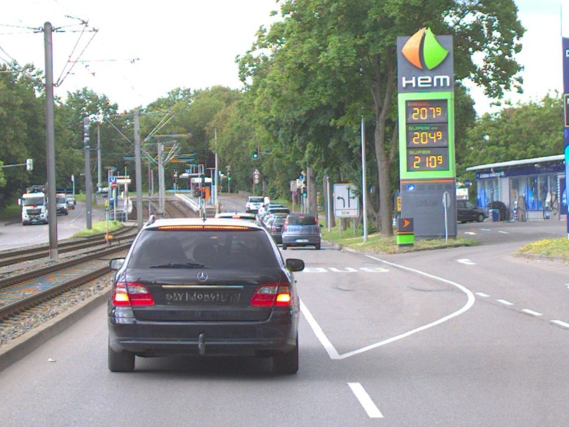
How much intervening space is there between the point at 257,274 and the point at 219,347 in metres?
0.73

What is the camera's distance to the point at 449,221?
71.9 metres

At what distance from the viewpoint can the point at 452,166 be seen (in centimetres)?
7212

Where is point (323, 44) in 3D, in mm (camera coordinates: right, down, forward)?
(1476, -6344, 73828)

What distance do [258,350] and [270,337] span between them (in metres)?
0.16

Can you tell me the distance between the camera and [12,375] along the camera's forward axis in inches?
705

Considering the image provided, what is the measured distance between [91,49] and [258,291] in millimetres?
44250

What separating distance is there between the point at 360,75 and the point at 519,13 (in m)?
6.63

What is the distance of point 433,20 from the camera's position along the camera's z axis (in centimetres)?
7494

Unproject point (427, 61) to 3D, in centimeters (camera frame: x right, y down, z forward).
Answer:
(530, -558, 7217)

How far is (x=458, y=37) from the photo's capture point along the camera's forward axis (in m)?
72.2

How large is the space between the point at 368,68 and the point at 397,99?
168cm

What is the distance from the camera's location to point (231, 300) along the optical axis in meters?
16.9

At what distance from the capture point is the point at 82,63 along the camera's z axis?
198 feet

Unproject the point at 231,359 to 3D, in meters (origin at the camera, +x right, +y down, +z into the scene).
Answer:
(-0.47, 1.28, 17.12)

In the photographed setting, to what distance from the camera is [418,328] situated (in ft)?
83.5

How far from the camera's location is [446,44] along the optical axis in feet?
236
